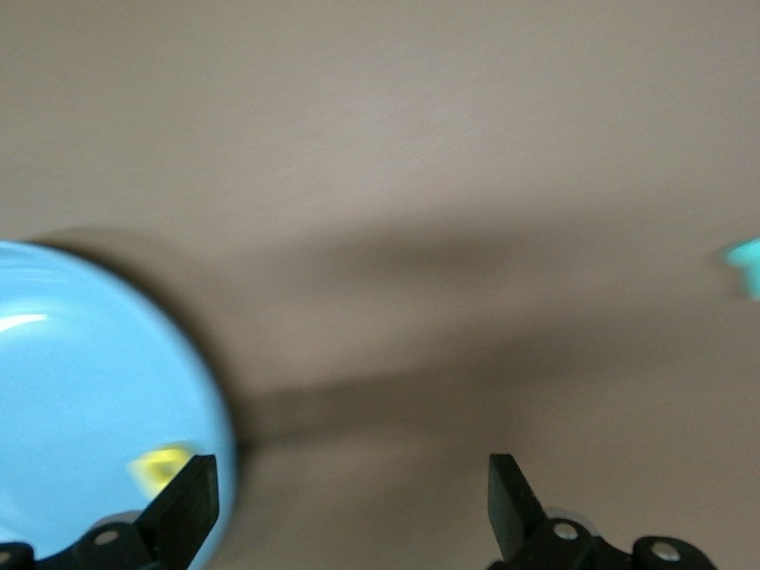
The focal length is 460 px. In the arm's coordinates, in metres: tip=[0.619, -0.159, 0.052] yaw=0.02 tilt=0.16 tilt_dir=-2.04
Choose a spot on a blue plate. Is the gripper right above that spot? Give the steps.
Blue plate: at (103, 382)
Where the gripper would land: (371, 391)
Gap right in the picture ≈ -0.133 m
Gap up in the picture ≈ 0.005 m
Picture right, in the arm's axes = (cos(yaw), sin(yaw)) = (cos(0.02), sin(0.02)) = (1.000, 0.020)
Picture up, in the arm's axes = (-sin(yaw), cos(yaw)) = (-0.020, 1.000)
Move = gap right · picture right + gap up · picture up = -0.133 · (1.000, 0.020) + 0.005 · (-0.020, 1.000) = (-0.133, 0.002) m
Goal = tip + move = (0.619, -0.159) + (-0.133, 0.002) = (0.486, -0.157) m
Length of the move = √((-0.133)² + 0.002²) = 0.133 m
Lined up (within 0.02 m)? 0.133 ≥ 0.02, so no
